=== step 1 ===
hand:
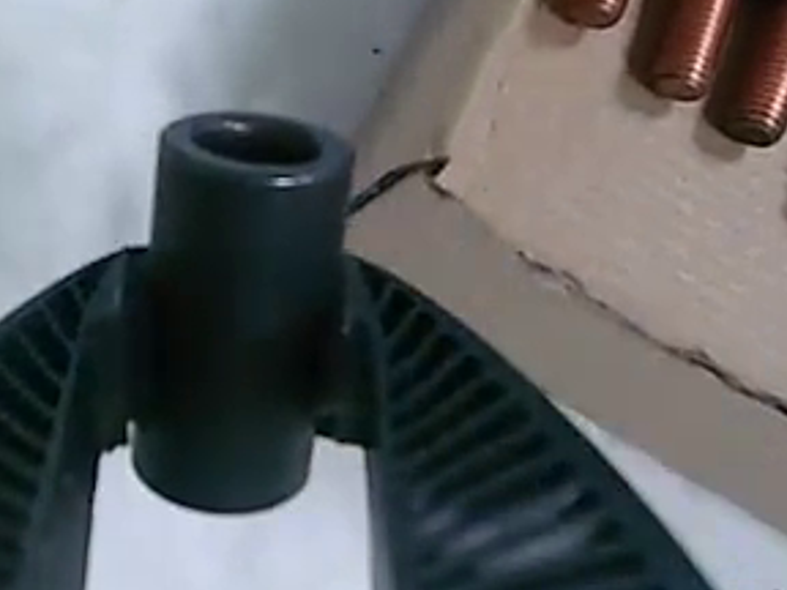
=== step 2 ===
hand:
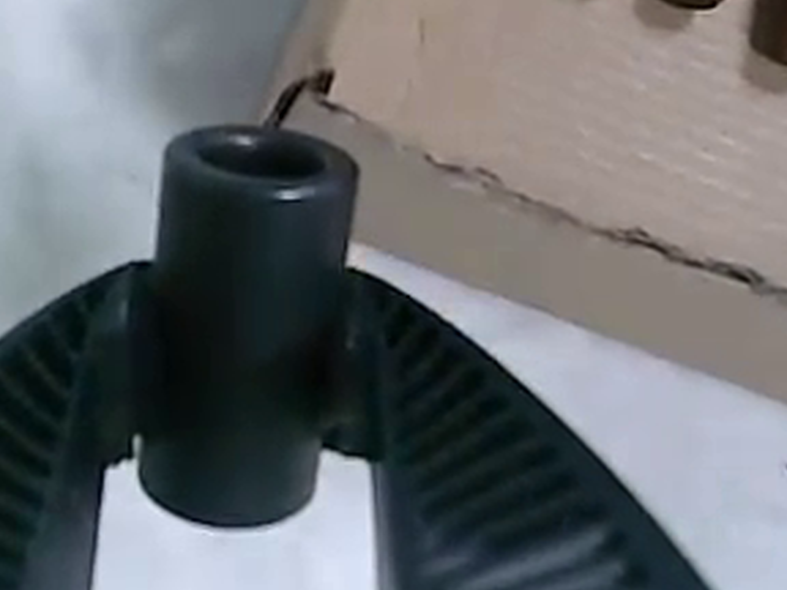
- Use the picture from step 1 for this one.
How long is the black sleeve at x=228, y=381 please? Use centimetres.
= 4.2
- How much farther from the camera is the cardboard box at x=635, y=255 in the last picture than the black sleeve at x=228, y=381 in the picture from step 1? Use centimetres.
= 2.3
